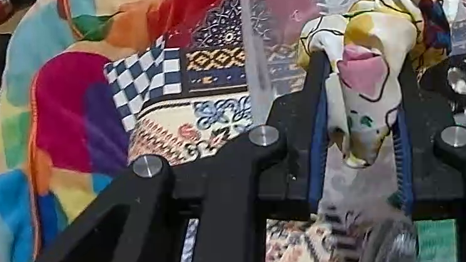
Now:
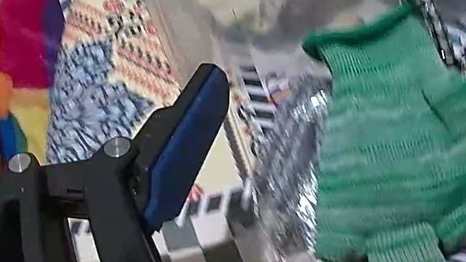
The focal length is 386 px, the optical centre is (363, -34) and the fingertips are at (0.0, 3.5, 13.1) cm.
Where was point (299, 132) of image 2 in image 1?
out of view
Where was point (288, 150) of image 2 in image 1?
out of view
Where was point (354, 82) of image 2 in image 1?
[436, 235]
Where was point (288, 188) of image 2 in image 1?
out of view
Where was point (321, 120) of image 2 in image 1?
[405, 257]
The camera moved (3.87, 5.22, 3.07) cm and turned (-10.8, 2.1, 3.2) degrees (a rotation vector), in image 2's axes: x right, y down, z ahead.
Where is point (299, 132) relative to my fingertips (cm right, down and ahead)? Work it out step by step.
Match in image 1: out of view, so can't triangulate
Depth by eye ≈ 14.3 cm
Right of the camera ≈ -2.5 cm
Down from the camera ≈ 6.7 cm
Offset = (right, down, depth) − fingertips = (-2.5, 6.7, 14.3) − (0.0, 3.5, 13.1) = (-2.5, 3.2, 1.2) cm
Between the fingers? no
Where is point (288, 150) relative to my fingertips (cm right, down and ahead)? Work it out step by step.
Match in image 1: out of view, so can't triangulate
Depth by eye ≈ 13.7 cm
Right of the camera ≈ -3.0 cm
Down from the camera ≈ 7.2 cm
Offset = (right, down, depth) − fingertips = (-3.0, 7.2, 13.7) − (0.0, 3.5, 13.1) = (-3.0, 3.7, 0.6) cm
Between the fingers? no
